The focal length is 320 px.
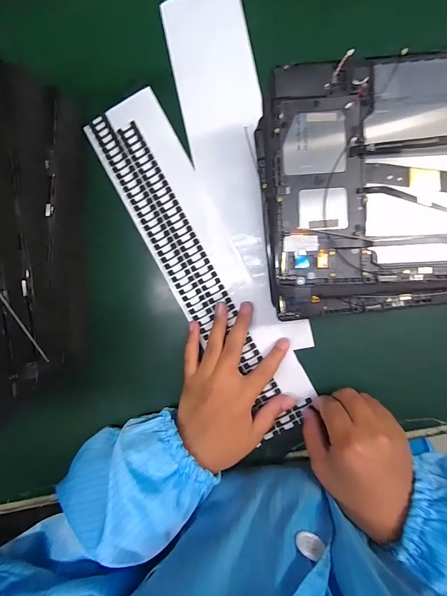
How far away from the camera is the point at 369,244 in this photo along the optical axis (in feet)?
0.710

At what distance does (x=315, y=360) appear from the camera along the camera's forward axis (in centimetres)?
30.2

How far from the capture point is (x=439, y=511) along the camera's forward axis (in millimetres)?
214

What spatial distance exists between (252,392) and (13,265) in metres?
0.208

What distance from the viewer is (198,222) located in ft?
1.000

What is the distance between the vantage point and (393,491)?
0.223 meters

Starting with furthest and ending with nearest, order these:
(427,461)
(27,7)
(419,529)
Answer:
(27,7) → (427,461) → (419,529)

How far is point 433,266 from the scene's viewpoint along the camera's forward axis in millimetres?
213

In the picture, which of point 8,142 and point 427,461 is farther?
point 427,461

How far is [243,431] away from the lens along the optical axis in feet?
0.889

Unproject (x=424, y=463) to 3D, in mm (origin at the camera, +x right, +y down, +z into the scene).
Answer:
(158, 130, 255)

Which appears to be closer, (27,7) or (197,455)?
(197,455)

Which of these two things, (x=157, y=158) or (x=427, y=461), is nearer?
(x=427, y=461)

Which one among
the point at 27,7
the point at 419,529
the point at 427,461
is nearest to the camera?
the point at 419,529

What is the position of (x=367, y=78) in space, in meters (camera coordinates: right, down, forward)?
(0.094, -0.144, 0.213)

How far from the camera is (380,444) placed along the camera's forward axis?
0.224m

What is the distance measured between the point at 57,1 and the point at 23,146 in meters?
0.189

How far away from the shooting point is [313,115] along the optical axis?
0.719 ft

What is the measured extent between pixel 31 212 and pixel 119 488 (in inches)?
8.71

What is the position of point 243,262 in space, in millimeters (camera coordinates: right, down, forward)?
(19, -33, 303)

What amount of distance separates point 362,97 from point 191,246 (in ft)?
0.574

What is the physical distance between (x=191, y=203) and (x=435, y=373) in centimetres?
29.1

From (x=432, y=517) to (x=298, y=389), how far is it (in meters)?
0.127
